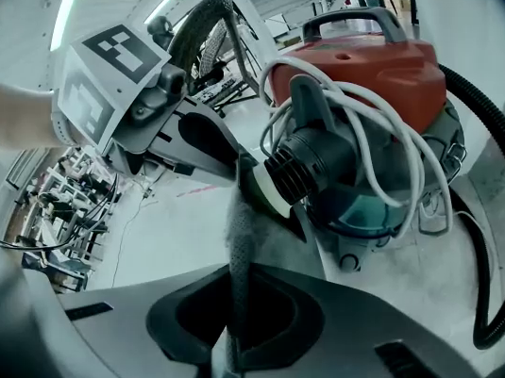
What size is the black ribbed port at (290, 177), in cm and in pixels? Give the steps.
Real span ≈ 4.3 cm
Endpoints: (273, 155), (304, 196)
Apparent span = √((304 - 273)² + (196 - 155)²) = 51 px
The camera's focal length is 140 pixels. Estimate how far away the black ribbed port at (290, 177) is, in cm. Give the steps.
Distance = focal length · real span / apparent span = 140 · 4.3 / 51 = 11.8 cm
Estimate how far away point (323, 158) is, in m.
0.102
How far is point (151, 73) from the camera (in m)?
0.078
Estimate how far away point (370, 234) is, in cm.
24.4
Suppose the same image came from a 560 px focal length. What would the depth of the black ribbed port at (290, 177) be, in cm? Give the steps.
Distance = focal length · real span / apparent span = 560 · 4.3 / 51 = 47.2 cm
